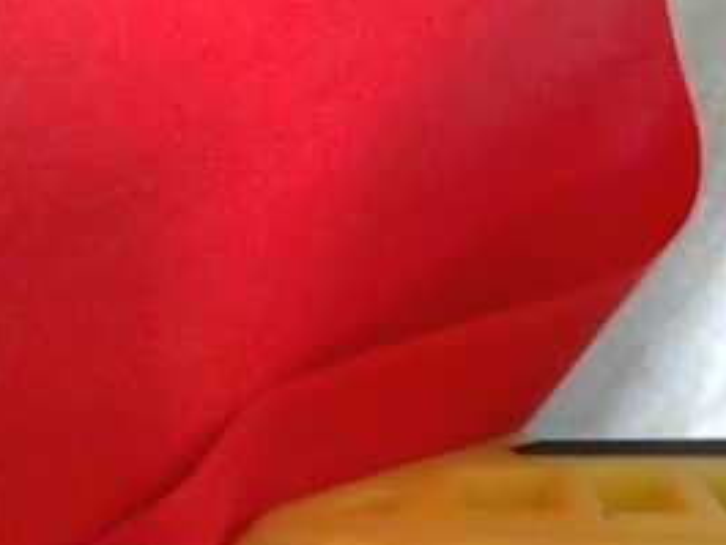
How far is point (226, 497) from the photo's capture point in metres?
0.10

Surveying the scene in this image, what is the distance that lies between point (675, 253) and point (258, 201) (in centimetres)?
9.3

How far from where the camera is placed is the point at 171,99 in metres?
0.08

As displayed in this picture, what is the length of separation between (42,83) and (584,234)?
8.0 cm

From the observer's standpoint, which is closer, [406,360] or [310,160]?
[310,160]

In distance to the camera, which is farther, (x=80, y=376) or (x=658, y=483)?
(x=658, y=483)

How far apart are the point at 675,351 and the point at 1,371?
0.429ft

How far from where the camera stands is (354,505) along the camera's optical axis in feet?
0.33

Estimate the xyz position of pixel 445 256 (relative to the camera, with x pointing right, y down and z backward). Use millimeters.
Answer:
(8, -2, -112)

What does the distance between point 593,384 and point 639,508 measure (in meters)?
0.06

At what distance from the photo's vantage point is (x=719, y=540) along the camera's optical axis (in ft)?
0.30

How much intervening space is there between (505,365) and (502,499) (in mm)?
24

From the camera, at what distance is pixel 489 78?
0.350 feet

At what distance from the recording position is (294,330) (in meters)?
0.10

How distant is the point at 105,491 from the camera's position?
0.09 metres

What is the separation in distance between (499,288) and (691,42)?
4.4 cm

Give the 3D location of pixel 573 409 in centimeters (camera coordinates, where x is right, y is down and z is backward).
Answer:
(2.8, 1.9, -16.0)

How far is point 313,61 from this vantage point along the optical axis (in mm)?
87

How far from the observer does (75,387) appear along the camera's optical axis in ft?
0.26

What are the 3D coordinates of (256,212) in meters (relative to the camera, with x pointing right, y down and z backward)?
(-0.009, -0.005, -0.088)

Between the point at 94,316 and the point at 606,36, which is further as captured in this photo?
the point at 606,36
